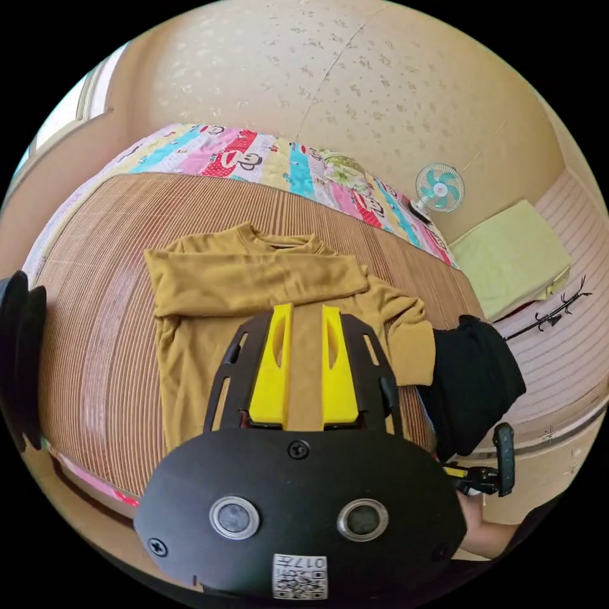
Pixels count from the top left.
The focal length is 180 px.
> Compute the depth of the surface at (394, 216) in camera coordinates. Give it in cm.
I'd say 100.8 centimeters.
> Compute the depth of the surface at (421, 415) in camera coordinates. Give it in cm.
I'd say 43.1 centimeters.
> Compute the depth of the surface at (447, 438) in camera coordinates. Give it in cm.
I'd say 36.3 centimeters.
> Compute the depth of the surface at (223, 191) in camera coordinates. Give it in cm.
I'd say 51.3 centimeters.
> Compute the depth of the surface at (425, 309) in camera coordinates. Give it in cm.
I'd say 65.0 centimeters.
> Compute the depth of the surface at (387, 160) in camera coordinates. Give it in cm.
I'd say 109.5 centimeters.
